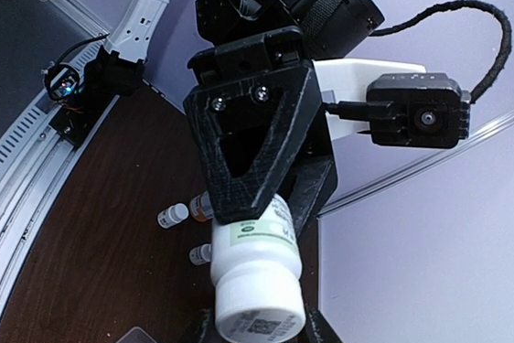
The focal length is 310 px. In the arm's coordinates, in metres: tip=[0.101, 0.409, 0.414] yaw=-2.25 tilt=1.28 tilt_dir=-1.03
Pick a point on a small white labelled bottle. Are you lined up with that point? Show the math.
Small white labelled bottle: at (256, 266)
Spot straight below the gripper: (34, 330)
Gap right in the picture ≈ -0.018 m, ignoring height (the point only appears right of the landing spot because of the viewpoint)
Gap up in the picture ≈ 0.013 m
Picture right, in the arm's axes = (cos(yaw), sin(yaw)) = (cos(-2.25), sin(-2.25)) = (-0.628, -0.778)
Picture up, in the arm's axes = (-sin(yaw), cos(yaw)) = (0.778, -0.628)
Move = gap right * picture right + gap up * picture up = -0.018 * (-0.628, -0.778) + 0.013 * (0.778, -0.628) = (0.021, 0.006) m
Goal = tip + move = (0.101, 0.409) + (0.021, 0.006) = (0.122, 0.415) m
Distance to move = sqrt(0.021^2 + 0.006^2) = 0.022 m
Lined up (within 0.02 m)? 0.022 >= 0.02, so no
